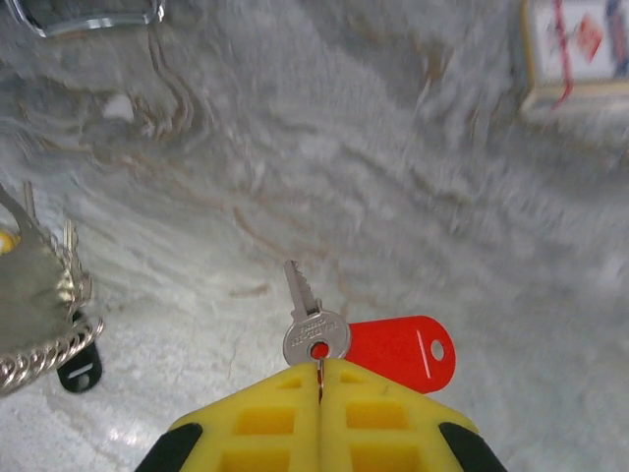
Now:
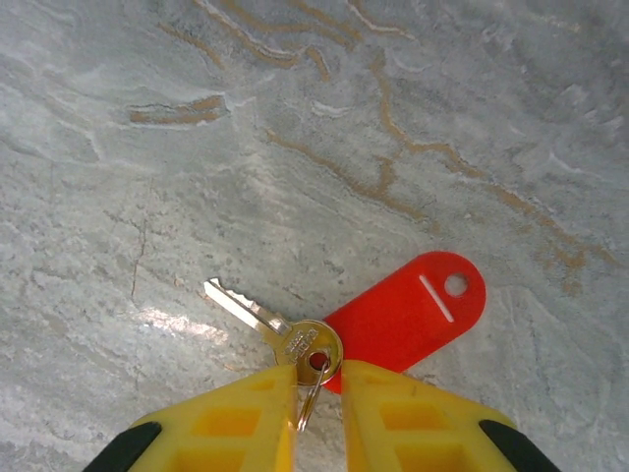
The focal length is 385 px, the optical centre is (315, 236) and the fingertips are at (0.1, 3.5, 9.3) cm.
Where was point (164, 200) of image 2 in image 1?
[244, 331]
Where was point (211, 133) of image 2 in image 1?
[266, 300]
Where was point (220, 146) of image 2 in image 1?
[270, 304]
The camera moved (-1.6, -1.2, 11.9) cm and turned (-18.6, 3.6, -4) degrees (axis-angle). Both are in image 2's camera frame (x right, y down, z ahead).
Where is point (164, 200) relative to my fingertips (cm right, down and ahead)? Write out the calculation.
In image 1: (244, 331)
Lens distortion: small
With the camera's turn undone = (244, 331) rotated by (18.6, -3.6, 4) degrees = (218, 199)
Shift in x = 218 - 164 = 54 px
Pixels from centre = 218 - 315 = -97 px
Depth = (focal length * move right - pixels from centre * move ahead) / shift = (385 * (-1.6) - (-97) * 11.9) / 54 = (-616 - (-1154.3)) / 54 = 538.3 / 54 = 10.0 cm
Right of the camera = (x - centre x) * depth / focal length = (164 - 315) * 10.0 / 385 = -3.9 cm
Down from the camera = (y - centre y) * depth / focal length = (200 - 236) * 10.0 / 385 = -0.9 cm
Offset = (right, down, depth) - fingertips = (-3.9, -0.9, 10.0) - (0.1, 3.5, 9.3) = (-4.0, -4.4, 0.7) cm
Would closing now pinch that exact spot? no
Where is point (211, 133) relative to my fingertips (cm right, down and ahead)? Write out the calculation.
In image 1: (266, 300)
Lens distortion: small
With the camera's turn undone = (266, 300) rotated by (18.6, -3.6, 4) degrees = (241, 169)
Shift in y = 169 - 133 = 36 px
Pixels from centre = 169 - 236 = -67 px
Depth = (focal length * move down - pixels from centre * move ahead) / shift = (385 * (-1.2) - (-67) * 11.9) / 36 = (-462 - (-797.3)) / 36 = 335.3 / 36 = 9.3 cm
Right of the camera = (x - centre x) * depth / focal length = (211 - 315) * 9.3 / 385 = -2.5 cm
Down from the camera = (y - centre y) * depth / focal length = (133 - 236) * 9.3 / 385 = -2.5 cm
Offset = (right, down, depth) - fingertips = (-2.5, -2.5, 9.3) - (0.1, 3.5, 9.3) = (-2.6, -6.0, 0.0) cm
Would closing now pinch that exact spot? no
